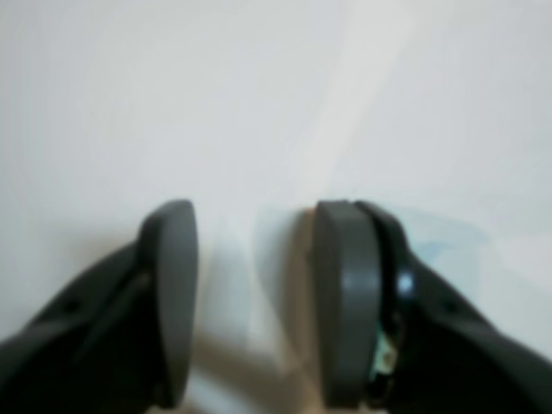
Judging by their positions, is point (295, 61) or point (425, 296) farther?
point (295, 61)

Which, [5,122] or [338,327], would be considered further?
[5,122]

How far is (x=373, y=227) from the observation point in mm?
94

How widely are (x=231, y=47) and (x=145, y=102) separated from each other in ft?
0.116

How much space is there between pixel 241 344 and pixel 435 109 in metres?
0.093

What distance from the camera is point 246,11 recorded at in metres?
0.133

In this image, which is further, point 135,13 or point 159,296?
point 135,13

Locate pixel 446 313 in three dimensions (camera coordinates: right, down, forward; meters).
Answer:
(0.029, 0.018, 0.081)

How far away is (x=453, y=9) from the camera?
0.111m

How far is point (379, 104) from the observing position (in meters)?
0.123

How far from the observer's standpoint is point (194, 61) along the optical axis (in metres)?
0.143

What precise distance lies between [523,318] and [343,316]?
57mm

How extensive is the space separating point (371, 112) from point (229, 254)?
2.37 inches

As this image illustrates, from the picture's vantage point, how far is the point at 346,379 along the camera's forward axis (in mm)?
88

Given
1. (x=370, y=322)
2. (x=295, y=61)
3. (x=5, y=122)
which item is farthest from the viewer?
(x=5, y=122)

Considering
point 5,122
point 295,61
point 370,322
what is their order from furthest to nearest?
point 5,122, point 295,61, point 370,322

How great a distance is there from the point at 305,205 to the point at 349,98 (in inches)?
1.20

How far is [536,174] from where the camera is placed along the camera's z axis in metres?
0.110

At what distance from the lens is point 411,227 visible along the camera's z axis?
126 mm

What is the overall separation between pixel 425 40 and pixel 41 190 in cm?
14.6

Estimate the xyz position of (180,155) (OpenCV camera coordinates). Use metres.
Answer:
(-0.030, -0.016, 0.154)

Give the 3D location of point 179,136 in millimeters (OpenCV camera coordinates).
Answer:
(-30, -21, 152)

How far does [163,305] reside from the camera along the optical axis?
95 millimetres
